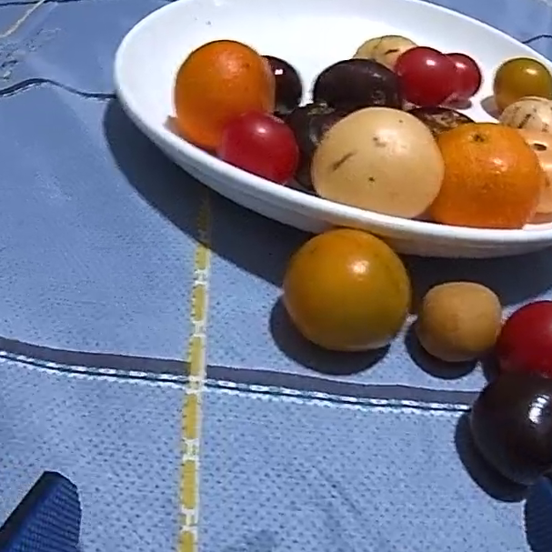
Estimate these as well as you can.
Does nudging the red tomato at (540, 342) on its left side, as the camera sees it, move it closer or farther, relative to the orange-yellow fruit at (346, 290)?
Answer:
farther
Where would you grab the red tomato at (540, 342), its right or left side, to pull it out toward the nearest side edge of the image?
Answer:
right
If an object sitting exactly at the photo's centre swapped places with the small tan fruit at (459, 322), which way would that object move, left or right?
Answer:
right
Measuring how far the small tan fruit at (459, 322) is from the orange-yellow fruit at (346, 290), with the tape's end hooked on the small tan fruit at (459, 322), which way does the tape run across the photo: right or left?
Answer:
left
